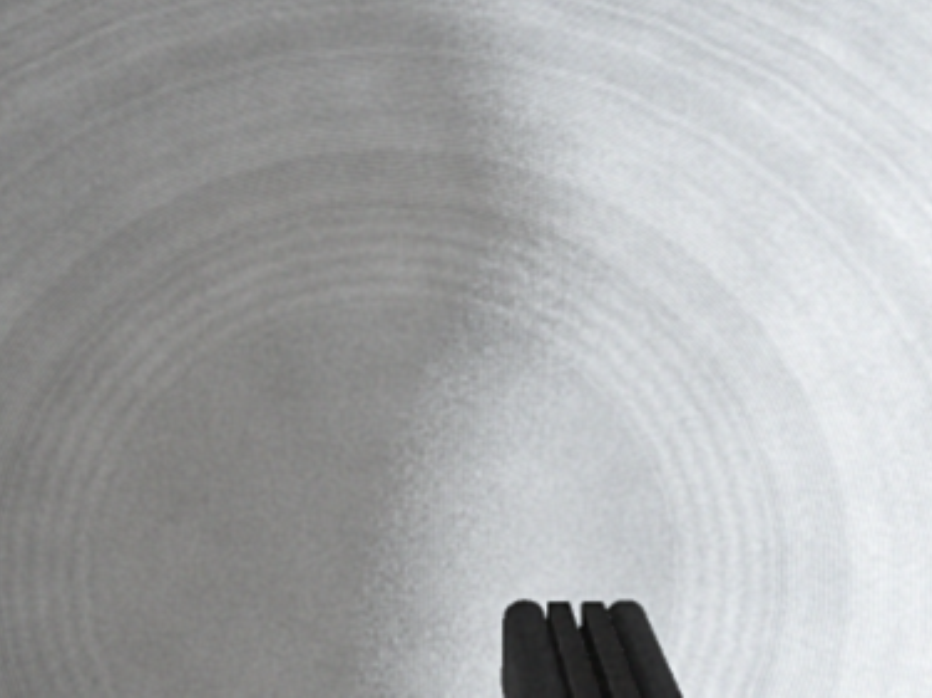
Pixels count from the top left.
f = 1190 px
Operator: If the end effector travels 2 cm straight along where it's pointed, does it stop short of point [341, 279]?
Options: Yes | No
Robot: Yes
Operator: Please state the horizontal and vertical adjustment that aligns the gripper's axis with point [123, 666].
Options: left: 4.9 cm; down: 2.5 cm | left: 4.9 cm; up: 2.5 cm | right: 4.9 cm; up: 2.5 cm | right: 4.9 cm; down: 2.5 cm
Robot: left: 4.9 cm; down: 2.5 cm
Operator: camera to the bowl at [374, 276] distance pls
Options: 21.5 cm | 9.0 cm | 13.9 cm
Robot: 13.9 cm
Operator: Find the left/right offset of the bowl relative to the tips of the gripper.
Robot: Left: 1.8 cm.
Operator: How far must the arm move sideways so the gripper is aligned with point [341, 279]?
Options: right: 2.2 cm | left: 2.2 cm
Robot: left: 2.2 cm
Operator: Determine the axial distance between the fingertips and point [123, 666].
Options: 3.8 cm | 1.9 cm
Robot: 3.8 cm
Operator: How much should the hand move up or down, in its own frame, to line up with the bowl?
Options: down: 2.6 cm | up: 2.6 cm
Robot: up: 2.6 cm
